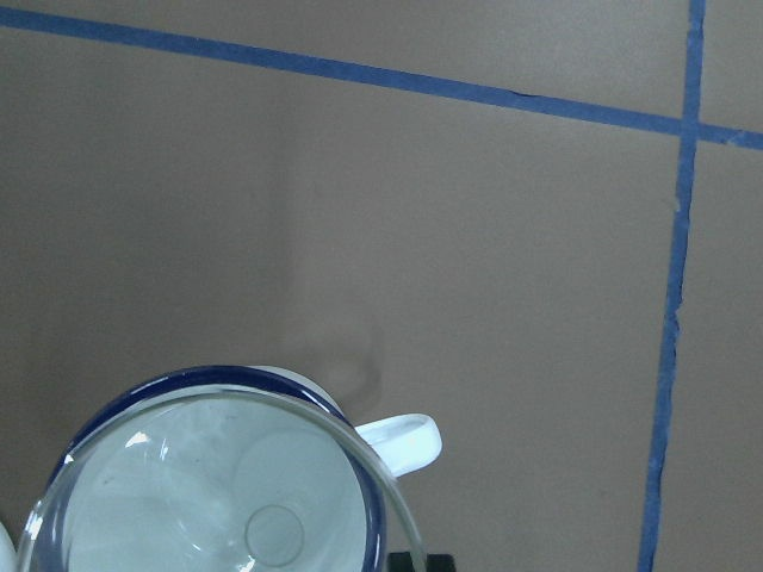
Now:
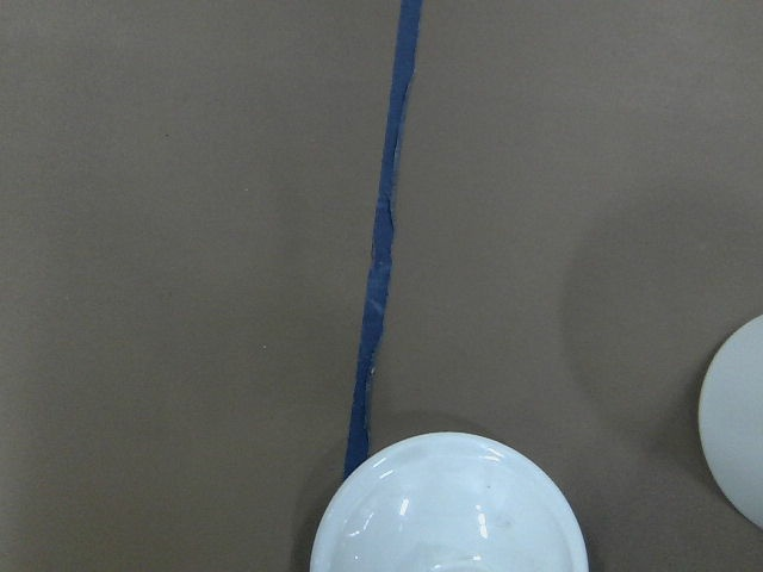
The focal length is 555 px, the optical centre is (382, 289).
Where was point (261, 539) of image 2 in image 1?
out of view
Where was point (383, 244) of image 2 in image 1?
out of view
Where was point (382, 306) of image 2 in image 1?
out of view
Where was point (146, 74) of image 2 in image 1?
out of view
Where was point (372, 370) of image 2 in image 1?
out of view
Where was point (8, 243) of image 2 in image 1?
out of view
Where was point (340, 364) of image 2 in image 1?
out of view
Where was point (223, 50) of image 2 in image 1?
out of view
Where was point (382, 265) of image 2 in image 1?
out of view
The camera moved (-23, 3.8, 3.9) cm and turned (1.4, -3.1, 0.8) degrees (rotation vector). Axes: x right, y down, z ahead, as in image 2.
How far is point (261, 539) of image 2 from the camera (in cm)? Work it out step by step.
Match in image 1: out of view, so can't triangulate
Estimated depth ≈ 22.6 cm
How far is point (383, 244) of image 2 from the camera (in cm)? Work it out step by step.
Match in image 1: out of view, so can't triangulate
Estimated depth ≈ 24.0 cm
